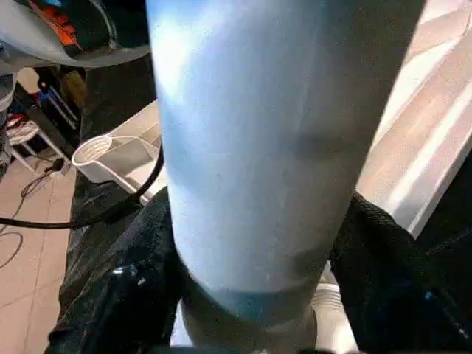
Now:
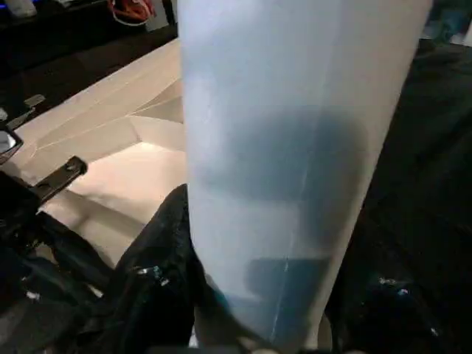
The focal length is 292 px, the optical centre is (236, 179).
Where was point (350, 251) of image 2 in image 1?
on the gripper
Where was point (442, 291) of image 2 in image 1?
out of view
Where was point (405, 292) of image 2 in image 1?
on the gripper
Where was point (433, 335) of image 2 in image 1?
on the gripper
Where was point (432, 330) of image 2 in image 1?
on the gripper
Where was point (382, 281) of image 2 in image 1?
on the gripper
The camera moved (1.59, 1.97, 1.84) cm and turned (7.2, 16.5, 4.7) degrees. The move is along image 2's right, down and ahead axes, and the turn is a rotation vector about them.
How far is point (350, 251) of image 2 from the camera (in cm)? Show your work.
Match in image 1: it moves with the camera, so can't triangulate
Depth ≈ 7.1 cm
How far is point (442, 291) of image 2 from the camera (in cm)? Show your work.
Match in image 1: out of view, so can't triangulate
Depth ≈ 17.8 cm
